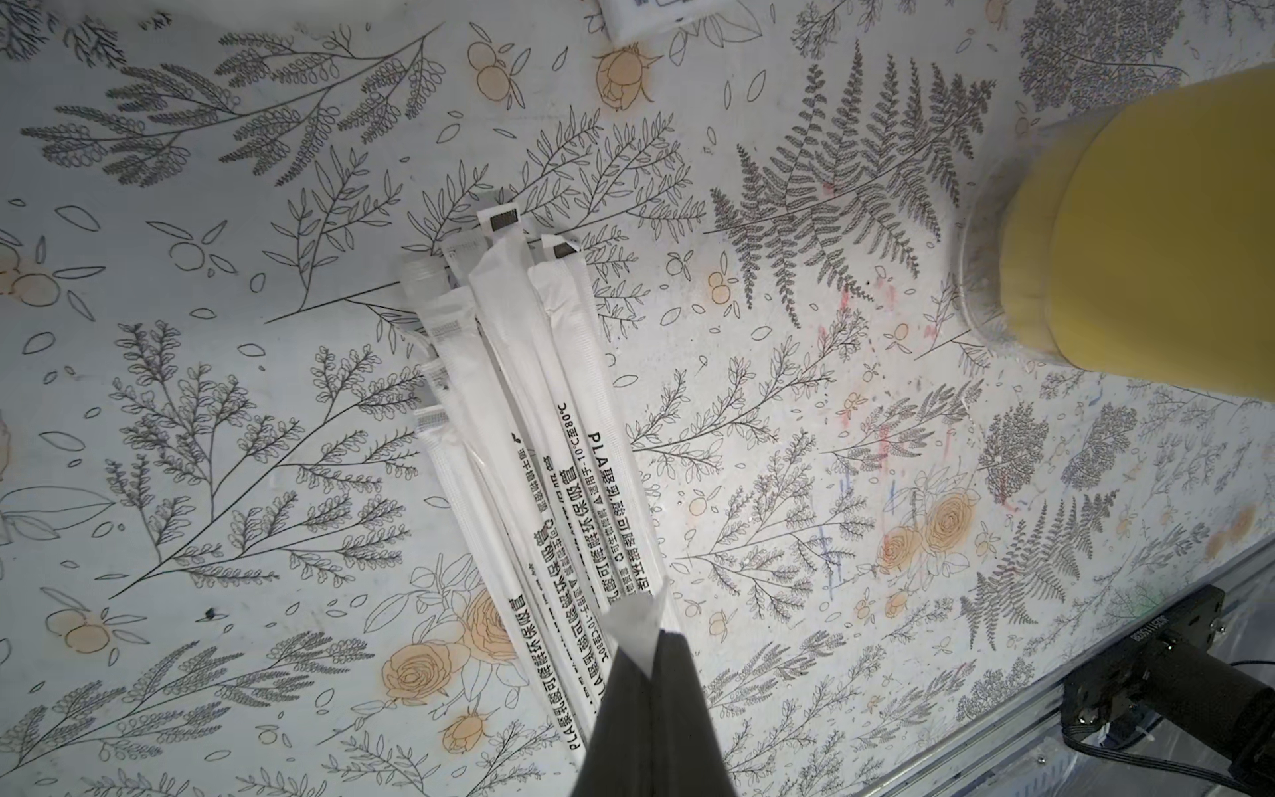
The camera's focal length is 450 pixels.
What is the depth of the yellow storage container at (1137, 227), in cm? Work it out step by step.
Physical span ≈ 10.0 cm
Opposite edges: (1131, 105), (1131, 377)
Span in pixels = 377 - 105 = 272 px
Distance from the camera = focal length * physical span / span in pixels = 450 * 10.0 / 272 = 16.5 cm
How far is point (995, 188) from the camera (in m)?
0.217
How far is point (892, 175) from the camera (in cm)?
20.7
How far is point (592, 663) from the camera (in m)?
0.203
